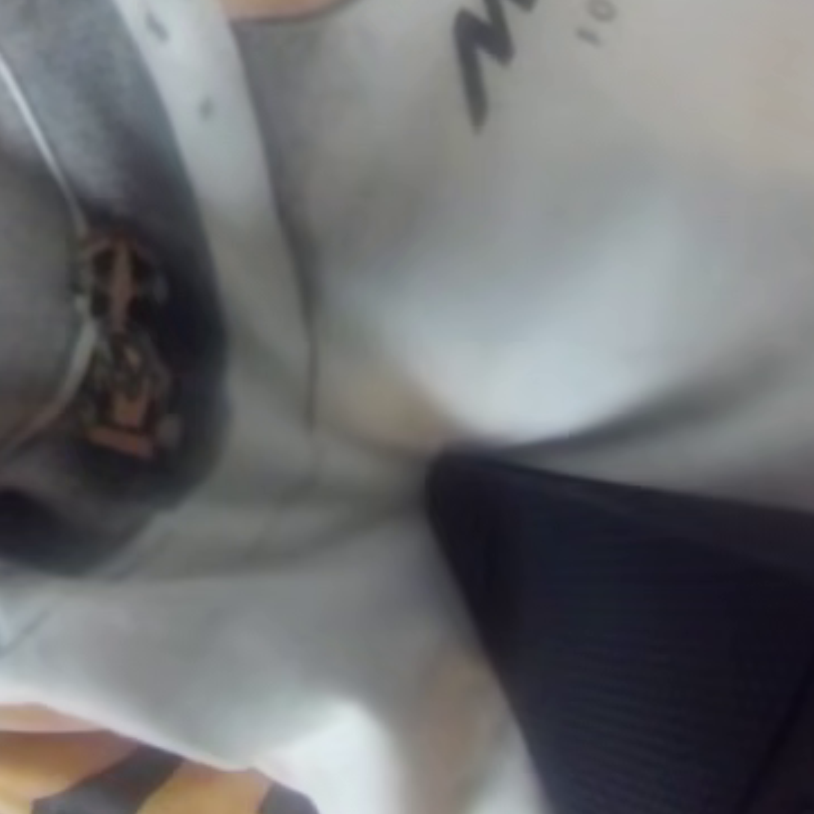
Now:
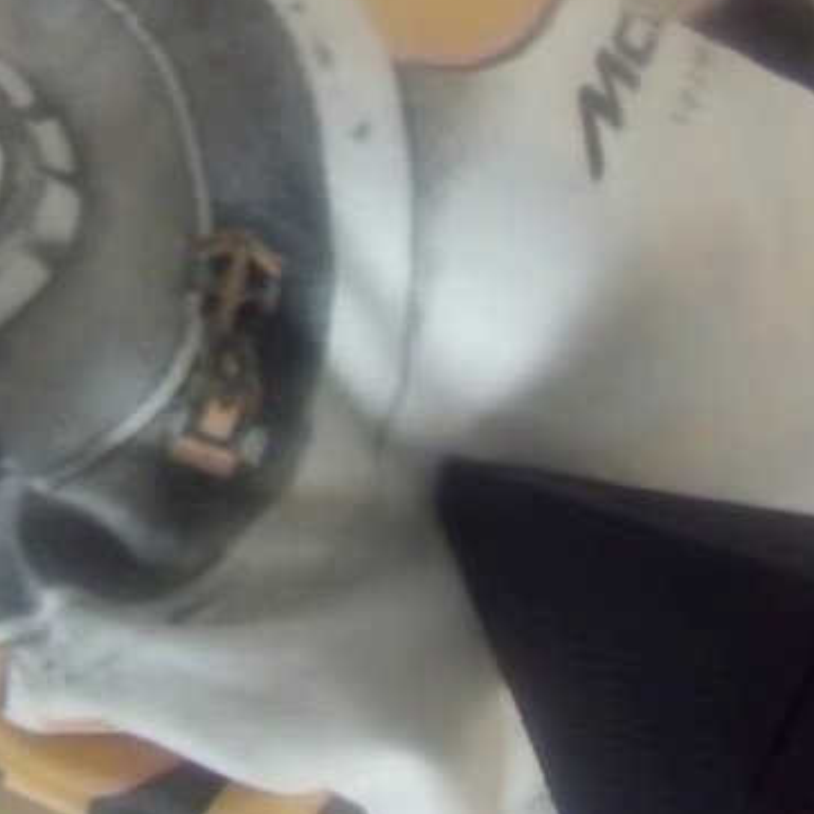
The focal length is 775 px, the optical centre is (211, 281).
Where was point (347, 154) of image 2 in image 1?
moved
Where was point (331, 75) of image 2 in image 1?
moved
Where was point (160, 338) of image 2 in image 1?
moved
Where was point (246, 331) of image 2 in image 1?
moved
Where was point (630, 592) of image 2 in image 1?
on the gripper
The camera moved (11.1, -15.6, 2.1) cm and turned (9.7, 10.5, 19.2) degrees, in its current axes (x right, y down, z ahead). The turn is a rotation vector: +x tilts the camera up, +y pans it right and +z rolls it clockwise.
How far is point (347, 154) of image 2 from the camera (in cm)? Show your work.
In image 1: it moved, so can't triangulate
Estimated depth ~ 9.7 cm
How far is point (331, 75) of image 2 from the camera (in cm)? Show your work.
In image 1: it moved, so can't triangulate
Estimated depth ~ 10.0 cm
